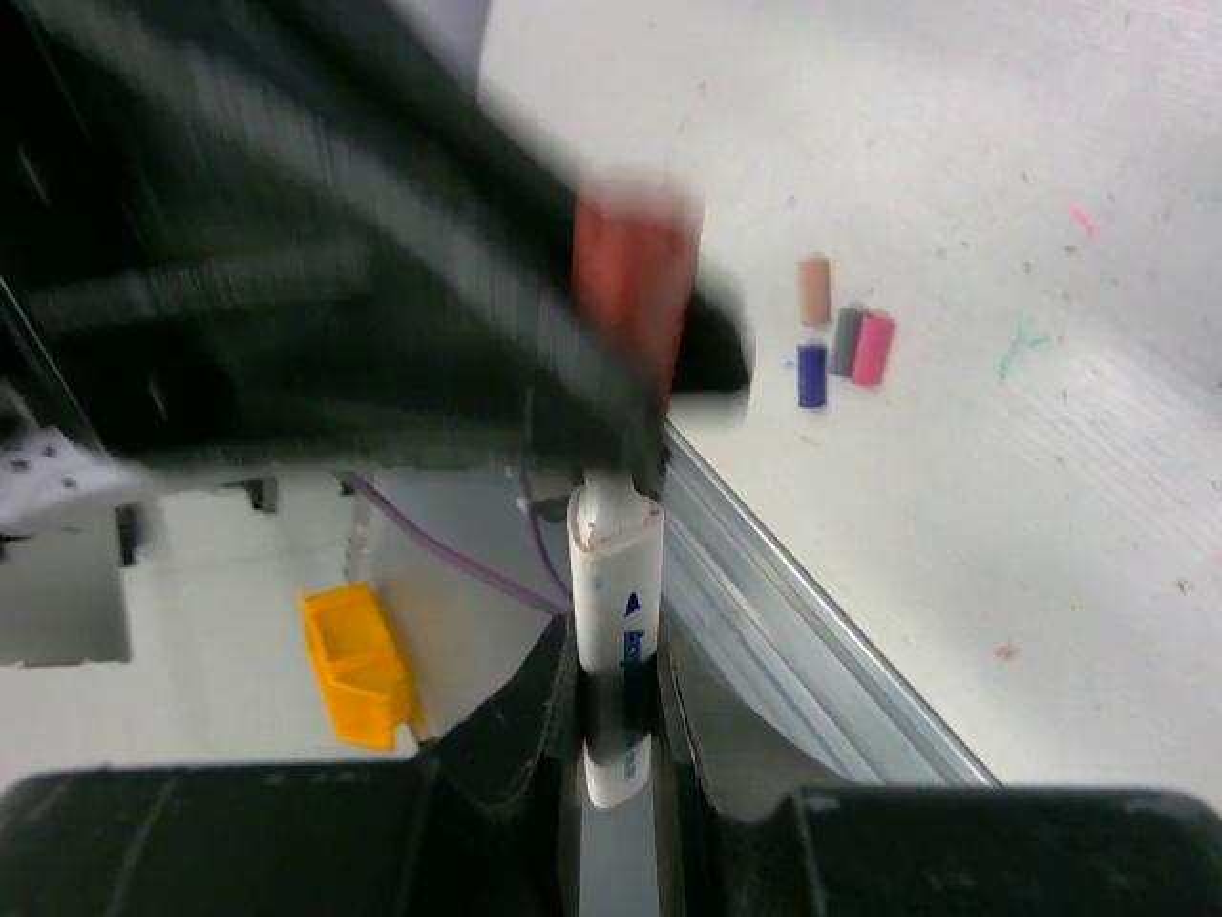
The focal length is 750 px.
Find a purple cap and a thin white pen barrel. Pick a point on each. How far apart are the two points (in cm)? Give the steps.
Purple cap: at (810, 375), depth ≈ 36.1 cm
Thin white pen barrel: at (619, 631), depth ≈ 10.8 cm
Offset in the image plane ≈ 11.3 cm
Depth offset = 36.1 - 10.8 = 25.3 cm
Straight-line distance = √(offset in the image plane² + depth offset²) = √(11.3² + 25.3²) = 27.7 cm
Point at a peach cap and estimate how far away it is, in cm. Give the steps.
Pixel: (816, 293)
Edge pixels: (814, 256), (814, 325)
Span in pixels = 325 - 256 = 69 px
Real span ≈ 3.2 cm
Distance = focal length · real span / span in pixels = 750 · 3.2 / 69 = 34.8 cm
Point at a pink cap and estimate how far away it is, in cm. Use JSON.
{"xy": [873, 348], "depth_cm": 33.4}
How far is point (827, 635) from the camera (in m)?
0.379
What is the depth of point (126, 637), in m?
0.940
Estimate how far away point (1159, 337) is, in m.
0.251
